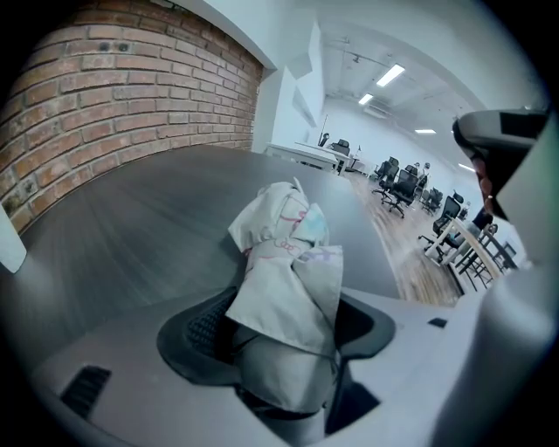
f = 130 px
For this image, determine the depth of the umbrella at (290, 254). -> about 8.4 centimetres
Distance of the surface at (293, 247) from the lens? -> about 8.9 centimetres
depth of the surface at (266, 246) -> about 9.3 centimetres
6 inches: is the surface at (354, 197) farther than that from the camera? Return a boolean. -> true
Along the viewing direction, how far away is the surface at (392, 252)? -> about 142.6 centimetres
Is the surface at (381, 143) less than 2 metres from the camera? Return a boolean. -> false
